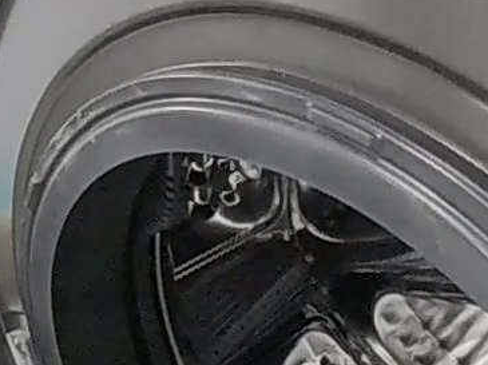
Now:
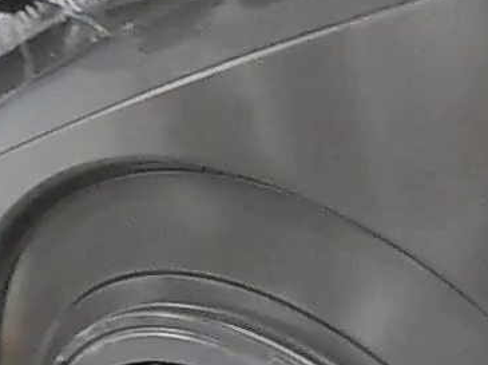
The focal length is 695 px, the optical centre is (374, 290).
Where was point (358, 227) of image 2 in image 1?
out of view
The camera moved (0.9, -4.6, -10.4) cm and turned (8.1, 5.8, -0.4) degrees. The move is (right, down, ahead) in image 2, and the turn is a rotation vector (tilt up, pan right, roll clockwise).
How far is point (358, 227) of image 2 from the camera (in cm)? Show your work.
Match in image 1: out of view, so can't triangulate
Depth by eye ~ 22.8 cm
